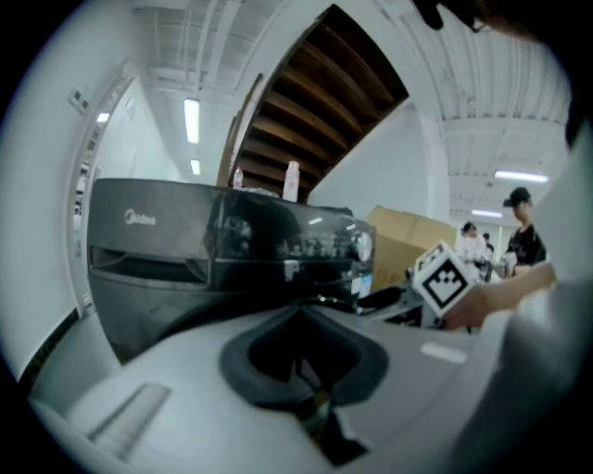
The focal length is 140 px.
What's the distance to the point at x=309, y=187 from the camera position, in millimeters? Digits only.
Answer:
2120
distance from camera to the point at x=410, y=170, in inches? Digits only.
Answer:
42.7
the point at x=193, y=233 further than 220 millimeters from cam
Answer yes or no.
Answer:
no
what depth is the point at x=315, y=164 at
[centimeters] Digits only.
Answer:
182.3
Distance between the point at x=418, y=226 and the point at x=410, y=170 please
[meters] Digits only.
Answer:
0.850
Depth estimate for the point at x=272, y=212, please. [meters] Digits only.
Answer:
0.188
